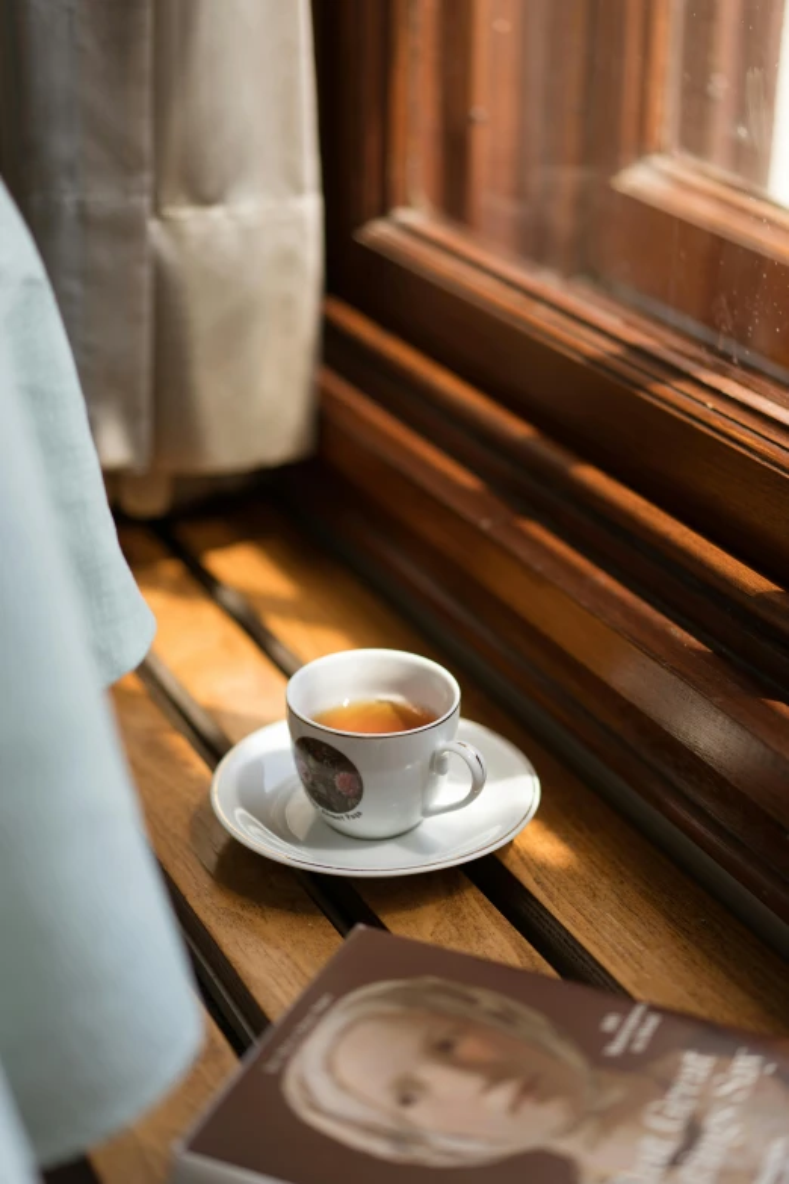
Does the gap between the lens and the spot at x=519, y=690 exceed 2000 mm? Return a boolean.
false

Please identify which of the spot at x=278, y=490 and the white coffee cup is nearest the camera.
white coffee cup

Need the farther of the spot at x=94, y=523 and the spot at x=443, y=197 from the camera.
spot at x=443, y=197

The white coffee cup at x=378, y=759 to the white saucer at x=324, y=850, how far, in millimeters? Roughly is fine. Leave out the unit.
54

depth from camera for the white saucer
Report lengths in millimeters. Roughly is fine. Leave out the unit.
909

